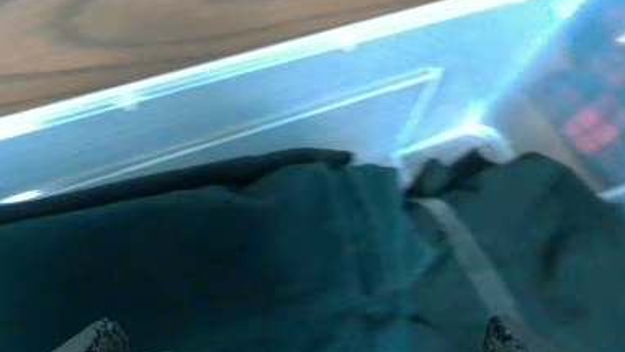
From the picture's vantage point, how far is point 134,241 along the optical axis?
185 mm

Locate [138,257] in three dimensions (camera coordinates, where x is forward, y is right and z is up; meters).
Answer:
(0.183, -0.061, -0.028)

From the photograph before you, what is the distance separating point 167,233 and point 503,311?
0.478 feet

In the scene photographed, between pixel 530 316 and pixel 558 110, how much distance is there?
0.378 ft

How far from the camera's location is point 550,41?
0.864ft

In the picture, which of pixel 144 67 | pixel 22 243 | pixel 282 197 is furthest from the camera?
pixel 144 67

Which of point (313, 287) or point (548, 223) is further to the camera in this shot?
point (548, 223)

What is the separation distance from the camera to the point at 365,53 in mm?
199

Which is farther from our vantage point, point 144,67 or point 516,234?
point 144,67

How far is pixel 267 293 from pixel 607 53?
19.4 centimetres

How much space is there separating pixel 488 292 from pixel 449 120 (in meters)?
0.107

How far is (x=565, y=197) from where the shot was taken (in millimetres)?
269

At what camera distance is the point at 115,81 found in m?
0.313

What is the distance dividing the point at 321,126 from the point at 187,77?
0.077m

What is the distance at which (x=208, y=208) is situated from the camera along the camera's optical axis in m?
0.197

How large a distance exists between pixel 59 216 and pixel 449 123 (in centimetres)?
21.3

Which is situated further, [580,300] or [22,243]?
[580,300]

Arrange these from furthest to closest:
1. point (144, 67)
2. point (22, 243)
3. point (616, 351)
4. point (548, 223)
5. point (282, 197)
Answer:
1. point (144, 67)
2. point (548, 223)
3. point (616, 351)
4. point (282, 197)
5. point (22, 243)

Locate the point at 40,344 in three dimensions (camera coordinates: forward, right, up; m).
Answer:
(0.167, -0.087, -0.054)

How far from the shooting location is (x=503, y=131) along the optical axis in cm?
33.5

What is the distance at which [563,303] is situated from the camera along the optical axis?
9.51 inches

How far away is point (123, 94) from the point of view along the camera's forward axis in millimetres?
165

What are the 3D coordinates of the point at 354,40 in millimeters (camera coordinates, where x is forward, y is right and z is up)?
(192, 15, 49)
